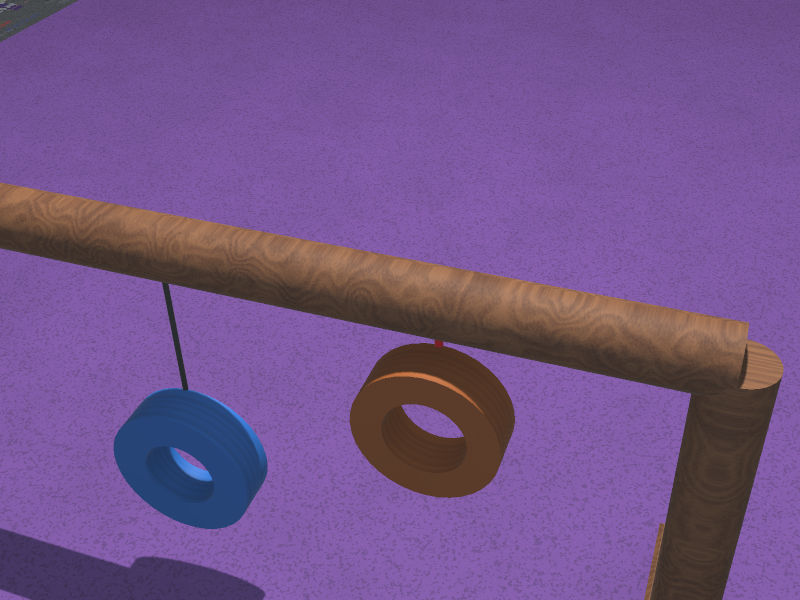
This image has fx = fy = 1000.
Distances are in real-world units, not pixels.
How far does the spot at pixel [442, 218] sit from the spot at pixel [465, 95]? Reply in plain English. Between the spot at pixel [465, 95] and the spot at pixel [442, 218], the distance is 20.7 cm.
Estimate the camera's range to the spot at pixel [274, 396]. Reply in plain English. The camera is separated from the spot at pixel [274, 396] by 56.8 cm.
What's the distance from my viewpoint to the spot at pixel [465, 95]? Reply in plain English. Seen from the camera, the spot at pixel [465, 95] lies at a depth of 88.4 cm.
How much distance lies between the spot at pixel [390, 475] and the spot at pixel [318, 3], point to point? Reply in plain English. The 3D distance between the spot at pixel [390, 475] and the spot at pixel [318, 3] comes to 80.8 cm.
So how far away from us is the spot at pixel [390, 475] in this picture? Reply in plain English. The distance between the camera and the spot at pixel [390, 475] comes out to 37.2 cm.
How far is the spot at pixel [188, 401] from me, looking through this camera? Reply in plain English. From the viewpoint of this photo, the spot at pixel [188, 401] is 40.8 cm away.
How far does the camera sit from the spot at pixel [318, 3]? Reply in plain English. From where the picture was taken, the spot at pixel [318, 3] is about 107.8 cm away.
